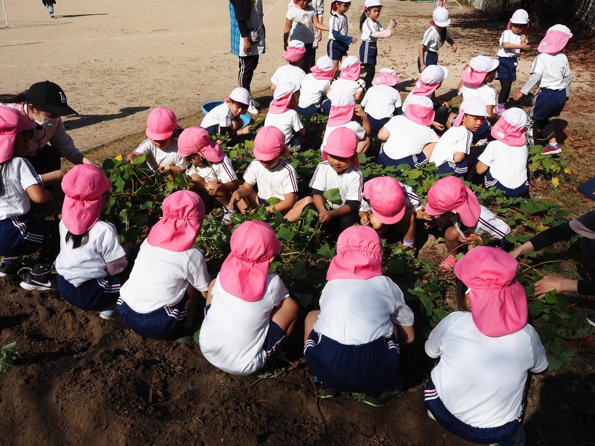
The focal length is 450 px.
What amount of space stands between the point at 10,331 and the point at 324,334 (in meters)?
2.15

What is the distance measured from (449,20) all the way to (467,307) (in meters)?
6.55

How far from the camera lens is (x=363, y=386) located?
244 centimetres

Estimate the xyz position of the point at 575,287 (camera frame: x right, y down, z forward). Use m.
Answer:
(1.83, 0.43, 2.98)

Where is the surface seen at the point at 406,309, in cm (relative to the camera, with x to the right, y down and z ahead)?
(62, 50, 258)

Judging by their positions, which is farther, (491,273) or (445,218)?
(445,218)

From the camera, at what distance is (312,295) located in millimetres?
3273

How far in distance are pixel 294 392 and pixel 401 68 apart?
875cm

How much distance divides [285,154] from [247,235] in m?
2.28

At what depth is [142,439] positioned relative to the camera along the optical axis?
238 cm

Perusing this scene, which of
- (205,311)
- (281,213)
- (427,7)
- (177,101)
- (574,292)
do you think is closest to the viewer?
(205,311)

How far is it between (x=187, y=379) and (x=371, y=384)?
44.8 inches

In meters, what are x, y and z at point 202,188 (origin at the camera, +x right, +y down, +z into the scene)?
(-0.95, -0.34, 4.48)

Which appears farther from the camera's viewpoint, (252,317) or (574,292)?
(574,292)

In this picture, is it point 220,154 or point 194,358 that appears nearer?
point 194,358

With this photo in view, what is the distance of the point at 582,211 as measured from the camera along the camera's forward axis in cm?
463

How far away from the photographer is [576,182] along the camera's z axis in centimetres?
520

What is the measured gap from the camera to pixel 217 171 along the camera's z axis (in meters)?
4.41

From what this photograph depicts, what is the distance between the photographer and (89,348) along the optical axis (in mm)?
3006

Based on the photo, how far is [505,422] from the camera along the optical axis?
224 centimetres

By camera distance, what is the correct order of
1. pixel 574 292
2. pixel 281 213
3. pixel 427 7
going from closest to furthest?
1. pixel 574 292
2. pixel 281 213
3. pixel 427 7

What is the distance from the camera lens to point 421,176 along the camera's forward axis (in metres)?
4.64

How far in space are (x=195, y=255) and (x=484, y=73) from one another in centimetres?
489
